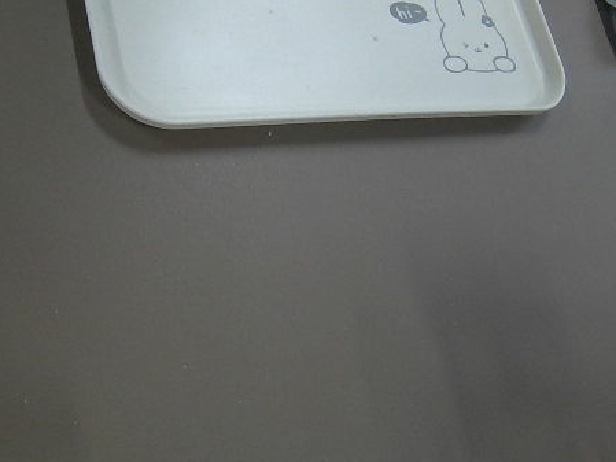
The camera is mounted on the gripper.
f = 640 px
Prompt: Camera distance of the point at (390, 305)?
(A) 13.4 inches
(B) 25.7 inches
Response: A

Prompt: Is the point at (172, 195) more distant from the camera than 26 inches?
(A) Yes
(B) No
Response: B

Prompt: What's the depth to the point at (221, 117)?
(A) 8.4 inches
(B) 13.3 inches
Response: B

